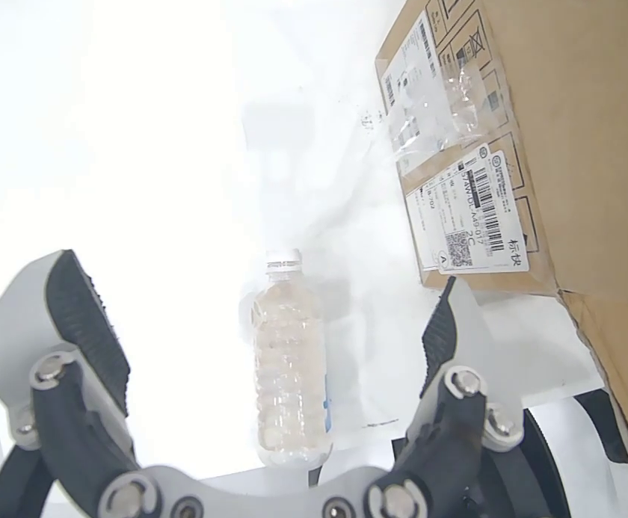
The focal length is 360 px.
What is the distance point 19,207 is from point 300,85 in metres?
0.298

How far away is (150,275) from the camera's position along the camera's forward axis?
0.321 meters

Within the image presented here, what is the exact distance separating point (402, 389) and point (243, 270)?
0.644 ft

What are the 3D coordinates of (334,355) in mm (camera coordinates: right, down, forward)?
(20, 94, 352)

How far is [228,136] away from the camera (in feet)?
1.118

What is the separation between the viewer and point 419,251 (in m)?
0.363

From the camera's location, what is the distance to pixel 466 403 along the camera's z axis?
0.086 meters

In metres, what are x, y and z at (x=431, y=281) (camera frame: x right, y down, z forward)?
(0.109, 0.021, 0.351)

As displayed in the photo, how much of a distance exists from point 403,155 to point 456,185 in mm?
91

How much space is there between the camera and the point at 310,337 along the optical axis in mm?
308

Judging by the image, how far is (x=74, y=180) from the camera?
0.311m

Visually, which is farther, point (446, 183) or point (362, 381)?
point (362, 381)

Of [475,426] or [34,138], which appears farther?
[34,138]

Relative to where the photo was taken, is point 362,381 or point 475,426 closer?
point 475,426

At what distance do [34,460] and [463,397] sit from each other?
0.326 ft

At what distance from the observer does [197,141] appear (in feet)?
1.099

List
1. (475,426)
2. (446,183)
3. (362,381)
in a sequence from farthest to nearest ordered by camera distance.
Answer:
(362,381), (446,183), (475,426)

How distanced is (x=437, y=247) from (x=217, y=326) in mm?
211

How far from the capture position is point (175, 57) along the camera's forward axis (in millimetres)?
334

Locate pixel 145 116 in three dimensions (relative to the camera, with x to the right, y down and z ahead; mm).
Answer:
(-162, -138, 326)

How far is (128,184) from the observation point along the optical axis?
32.1 cm

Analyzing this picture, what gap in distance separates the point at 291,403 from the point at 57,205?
28.2 cm

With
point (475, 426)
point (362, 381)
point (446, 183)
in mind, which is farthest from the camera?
point (362, 381)
